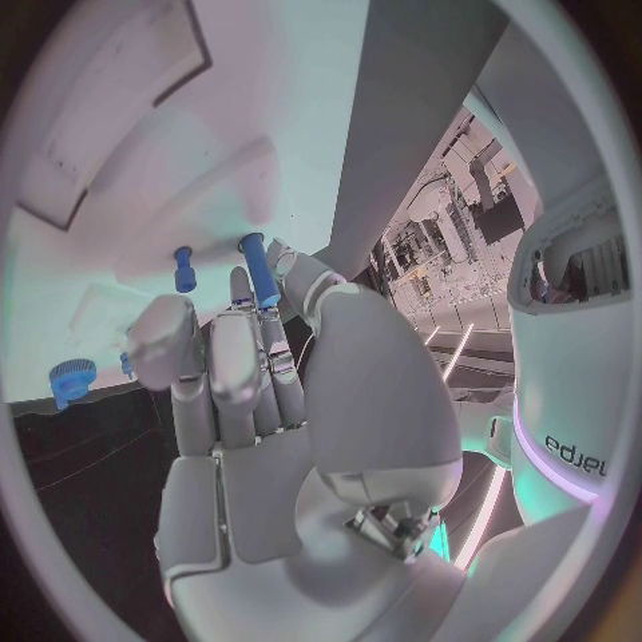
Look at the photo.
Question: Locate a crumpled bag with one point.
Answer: crumpled bag not found

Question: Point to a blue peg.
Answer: column 257, row 268

